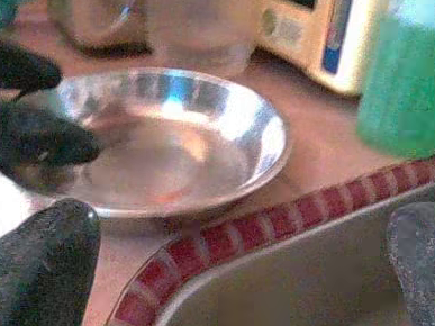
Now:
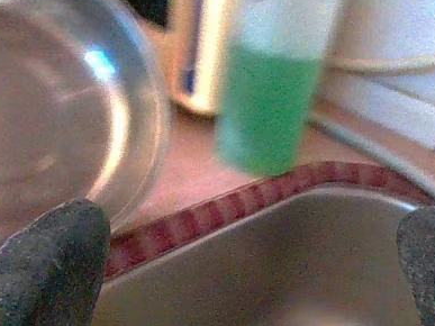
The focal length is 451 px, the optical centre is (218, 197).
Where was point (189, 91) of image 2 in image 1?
[331, 70]
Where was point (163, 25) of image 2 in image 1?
[309, 3]
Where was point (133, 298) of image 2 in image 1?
[272, 269]
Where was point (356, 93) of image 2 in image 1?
out of view
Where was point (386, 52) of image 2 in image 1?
out of view
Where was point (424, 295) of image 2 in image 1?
on the gripper
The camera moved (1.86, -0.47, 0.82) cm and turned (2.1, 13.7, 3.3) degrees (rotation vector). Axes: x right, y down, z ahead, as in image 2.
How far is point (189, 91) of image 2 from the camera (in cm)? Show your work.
Match in image 1: (331, 70)
Lens distortion: small
With the camera's turn undone = (331, 70) rotated by (-2.1, -13.7, -3.3) degrees = (214, 88)
Disparity in x = 214 - 189 = 25 px
Pixels from centre = 214 - 218 = -4 px
Depth = (focal length * move right - pixels from centre * move ahead) / disparity = (451 * 1.86 - (-4) * 0.82) / 25 = (838.86 - (-3.28)) / 25 = 842.14 / 25 = 33.7 cm
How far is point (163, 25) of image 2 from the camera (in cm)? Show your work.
Match in image 1: (309, 3)
Lens distortion: small
With the camera's turn undone = (309, 3) rotated by (-2.1, -13.7, -3.3) degrees = (189, 24)
Disparity in x = 189 - 163 = 26 px
Pixels from centre = 189 - 218 = -29 px
Depth = (focal length * move right - pixels from centre * move ahead) / disparity = (451 * 1.86 - (-29) * 0.82) / 26 = (838.86 - (-23.78)) / 26 = 862.64 / 26 = 33.2 cm
